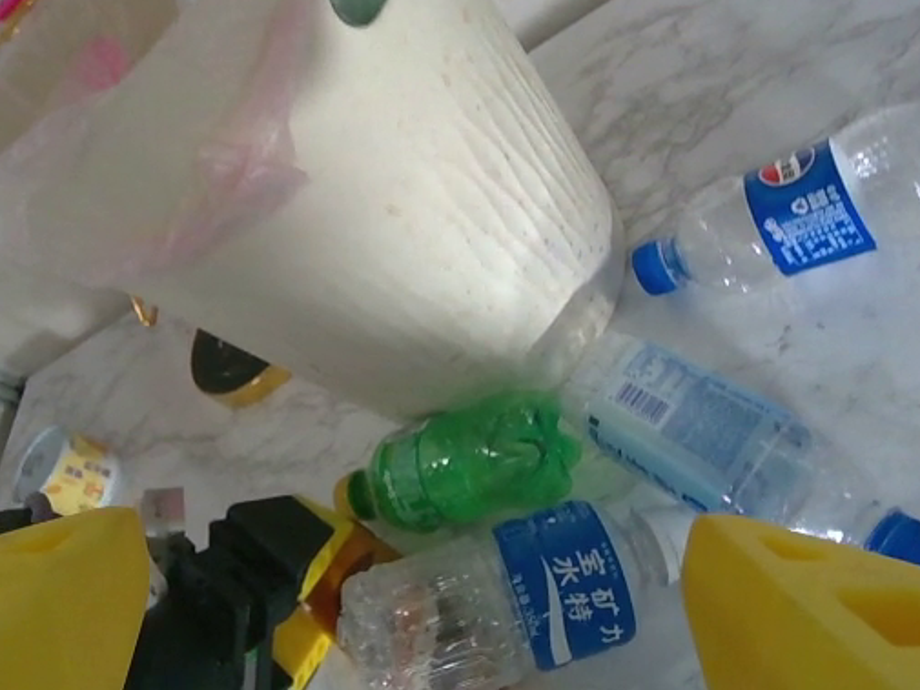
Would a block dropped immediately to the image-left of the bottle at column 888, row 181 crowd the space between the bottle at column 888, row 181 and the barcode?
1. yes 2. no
1
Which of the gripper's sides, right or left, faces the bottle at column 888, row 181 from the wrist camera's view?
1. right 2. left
1
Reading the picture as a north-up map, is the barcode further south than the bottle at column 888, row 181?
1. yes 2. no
1
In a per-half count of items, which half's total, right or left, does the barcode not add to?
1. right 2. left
2
